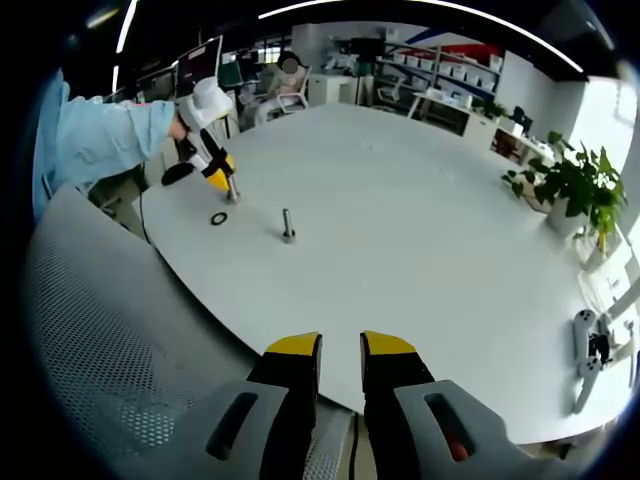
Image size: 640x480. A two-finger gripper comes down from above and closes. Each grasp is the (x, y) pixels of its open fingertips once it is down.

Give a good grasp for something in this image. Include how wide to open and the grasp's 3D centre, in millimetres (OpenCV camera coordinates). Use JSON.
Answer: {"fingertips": [[272, 226], [304, 226]], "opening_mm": 49, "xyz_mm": [-68, -21, 313]}

